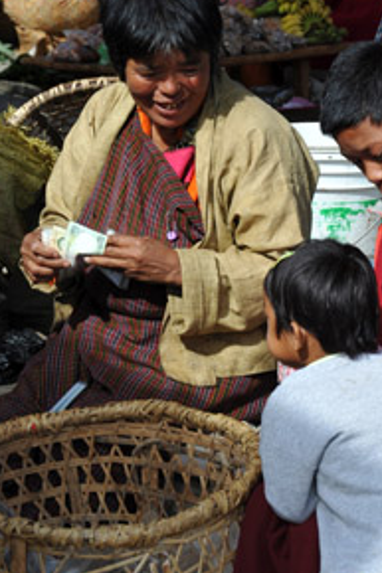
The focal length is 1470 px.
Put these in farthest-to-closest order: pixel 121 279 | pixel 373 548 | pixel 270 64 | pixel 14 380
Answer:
pixel 270 64
pixel 14 380
pixel 121 279
pixel 373 548

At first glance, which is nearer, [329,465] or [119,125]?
[329,465]

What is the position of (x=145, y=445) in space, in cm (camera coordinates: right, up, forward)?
(-10, -35, 322)

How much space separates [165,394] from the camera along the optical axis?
3195 millimetres

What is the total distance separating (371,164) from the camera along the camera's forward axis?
2719 millimetres

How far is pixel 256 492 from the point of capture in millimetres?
2713

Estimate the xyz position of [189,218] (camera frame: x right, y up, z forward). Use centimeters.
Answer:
(0, 15, 318)

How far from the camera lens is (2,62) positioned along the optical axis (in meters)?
8.81

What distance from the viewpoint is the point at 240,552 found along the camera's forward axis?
267 centimetres

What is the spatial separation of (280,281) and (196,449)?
2.30 ft

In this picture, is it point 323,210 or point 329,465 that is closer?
point 329,465

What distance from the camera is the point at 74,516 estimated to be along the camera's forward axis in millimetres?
3218

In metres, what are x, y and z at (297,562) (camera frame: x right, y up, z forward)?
(0.19, -0.49, 2.62)

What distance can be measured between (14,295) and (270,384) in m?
1.17

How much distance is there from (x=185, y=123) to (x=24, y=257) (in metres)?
0.46

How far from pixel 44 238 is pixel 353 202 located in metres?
0.76

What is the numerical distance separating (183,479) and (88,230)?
1.95 ft

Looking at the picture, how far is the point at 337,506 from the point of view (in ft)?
8.31

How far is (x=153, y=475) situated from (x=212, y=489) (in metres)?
0.14

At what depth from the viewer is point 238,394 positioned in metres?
3.20

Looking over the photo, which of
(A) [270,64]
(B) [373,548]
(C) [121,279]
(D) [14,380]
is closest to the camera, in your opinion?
(B) [373,548]

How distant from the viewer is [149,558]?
2.81 metres
